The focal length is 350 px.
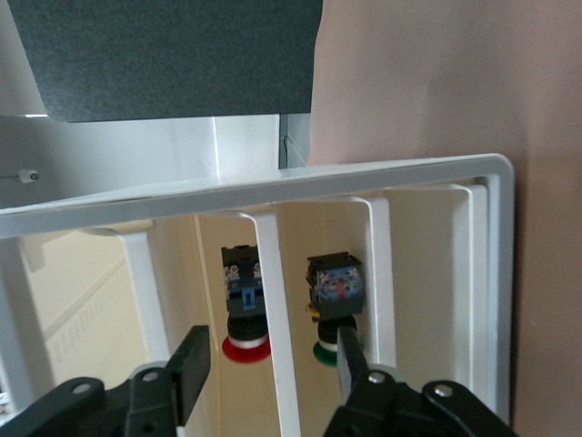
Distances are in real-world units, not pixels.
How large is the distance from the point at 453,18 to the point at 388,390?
27.1 centimetres

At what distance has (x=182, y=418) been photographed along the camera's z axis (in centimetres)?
12.3

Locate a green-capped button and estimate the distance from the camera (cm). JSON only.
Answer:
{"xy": [335, 300], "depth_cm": 24.9}

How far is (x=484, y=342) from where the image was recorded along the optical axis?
0.238m

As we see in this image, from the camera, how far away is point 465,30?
0.252 m

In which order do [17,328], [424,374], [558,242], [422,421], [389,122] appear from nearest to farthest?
1. [422,421]
2. [17,328]
3. [558,242]
4. [424,374]
5. [389,122]

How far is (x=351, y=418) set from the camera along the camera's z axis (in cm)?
8.9

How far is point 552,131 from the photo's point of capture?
7.71 inches

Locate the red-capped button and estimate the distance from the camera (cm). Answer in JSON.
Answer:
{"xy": [244, 314], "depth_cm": 23.0}

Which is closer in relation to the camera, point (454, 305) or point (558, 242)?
point (558, 242)

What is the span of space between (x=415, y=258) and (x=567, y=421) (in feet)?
0.418

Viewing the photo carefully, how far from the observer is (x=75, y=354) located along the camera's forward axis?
0.217 metres

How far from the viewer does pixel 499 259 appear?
222 mm

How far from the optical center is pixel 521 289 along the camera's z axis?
227mm

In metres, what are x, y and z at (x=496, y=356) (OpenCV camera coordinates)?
(0.135, 0.089, 0.233)

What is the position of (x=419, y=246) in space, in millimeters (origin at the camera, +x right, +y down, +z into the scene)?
(95, 18, 267)

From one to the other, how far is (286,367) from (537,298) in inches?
6.28

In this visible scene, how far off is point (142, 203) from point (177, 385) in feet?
0.281

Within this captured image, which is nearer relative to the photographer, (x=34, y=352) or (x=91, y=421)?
(x=91, y=421)
